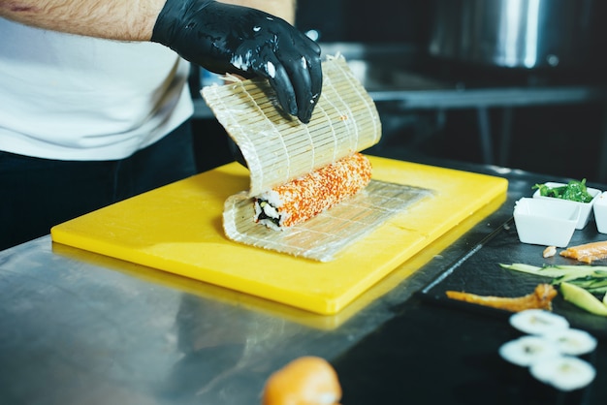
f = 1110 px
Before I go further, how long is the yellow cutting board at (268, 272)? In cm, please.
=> Roughly 55.9 cm.
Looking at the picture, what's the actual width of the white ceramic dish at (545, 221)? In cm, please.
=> Something like 7.7 cm.
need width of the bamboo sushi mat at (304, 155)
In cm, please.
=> Looks like 24.7 cm.
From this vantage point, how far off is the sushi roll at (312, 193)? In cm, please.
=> About 146.4 cm.
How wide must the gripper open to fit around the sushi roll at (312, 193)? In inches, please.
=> Best guess: 2.1 in.
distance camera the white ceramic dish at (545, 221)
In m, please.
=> Estimated at 1.369 m.
